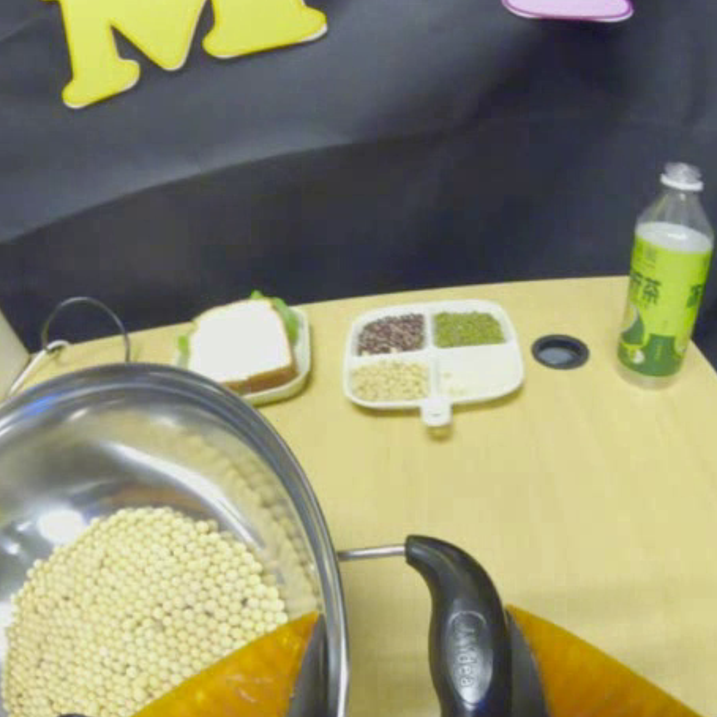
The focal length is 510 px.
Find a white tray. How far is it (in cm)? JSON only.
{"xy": [476, 371], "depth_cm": 43.1}
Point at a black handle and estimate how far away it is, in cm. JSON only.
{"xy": [469, 619], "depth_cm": 11.7}
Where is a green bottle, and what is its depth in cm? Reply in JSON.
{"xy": [673, 229], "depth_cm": 30.2}
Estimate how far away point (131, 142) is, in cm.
49.3
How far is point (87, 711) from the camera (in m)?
0.156
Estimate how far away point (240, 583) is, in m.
0.201
